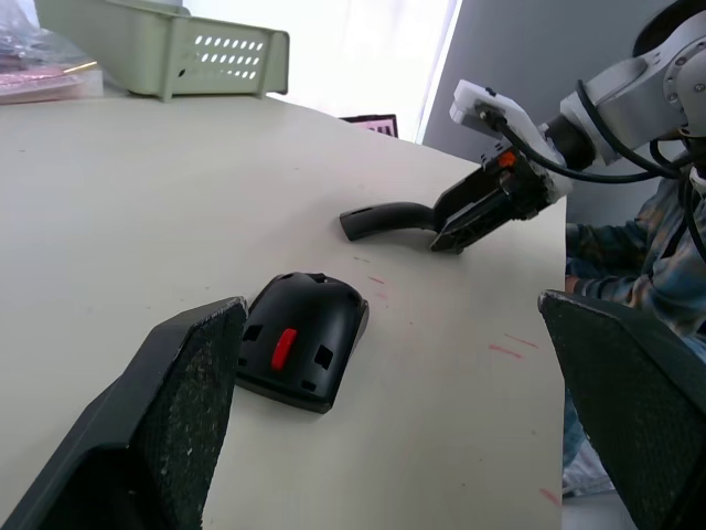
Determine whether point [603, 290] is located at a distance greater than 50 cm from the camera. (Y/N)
Y

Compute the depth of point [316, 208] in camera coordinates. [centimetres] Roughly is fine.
40 cm

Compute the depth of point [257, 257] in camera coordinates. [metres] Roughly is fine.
0.30 m

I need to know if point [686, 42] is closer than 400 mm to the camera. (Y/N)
Y

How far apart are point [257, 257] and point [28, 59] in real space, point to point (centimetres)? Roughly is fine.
44 cm

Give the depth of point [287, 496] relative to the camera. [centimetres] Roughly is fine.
16 cm

